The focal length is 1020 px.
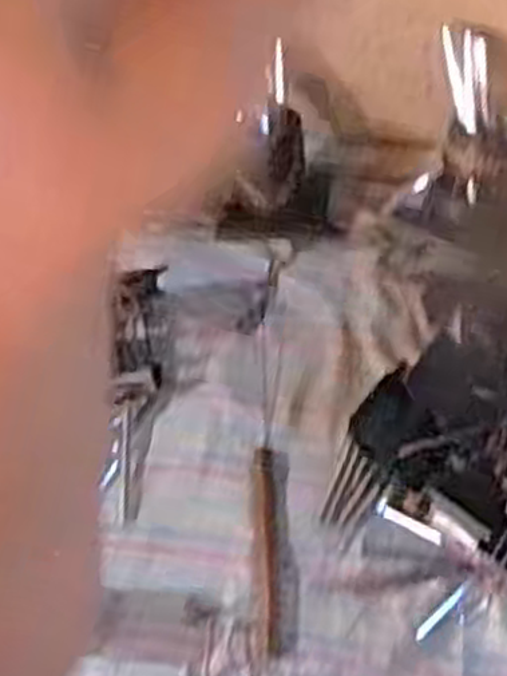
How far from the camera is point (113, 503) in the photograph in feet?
3.55

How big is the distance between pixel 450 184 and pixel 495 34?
0.16 m

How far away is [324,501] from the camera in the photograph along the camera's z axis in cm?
101.4

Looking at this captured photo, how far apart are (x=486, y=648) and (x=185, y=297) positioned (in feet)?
1.64

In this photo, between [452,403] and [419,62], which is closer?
[452,403]

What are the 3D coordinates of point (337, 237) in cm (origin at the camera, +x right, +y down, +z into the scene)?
(9.9, -11.6, 118.1)

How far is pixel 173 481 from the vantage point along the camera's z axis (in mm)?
1058

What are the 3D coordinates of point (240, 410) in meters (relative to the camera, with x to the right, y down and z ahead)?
(-0.013, 0.076, 1.078)

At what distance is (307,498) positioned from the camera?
1.02 metres

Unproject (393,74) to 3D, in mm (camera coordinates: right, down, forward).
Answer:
(156, -291, 1121)

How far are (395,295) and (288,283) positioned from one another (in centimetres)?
12.4

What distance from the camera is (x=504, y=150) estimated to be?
1.09 metres

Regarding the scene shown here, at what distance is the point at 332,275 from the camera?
116.1 cm

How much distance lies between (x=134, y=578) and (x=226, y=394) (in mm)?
213

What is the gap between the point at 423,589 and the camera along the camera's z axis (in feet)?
3.14

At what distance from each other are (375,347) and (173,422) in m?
0.23

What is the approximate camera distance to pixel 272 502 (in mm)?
1024

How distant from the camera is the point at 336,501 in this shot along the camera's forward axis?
1010 mm

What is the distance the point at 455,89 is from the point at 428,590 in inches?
19.54
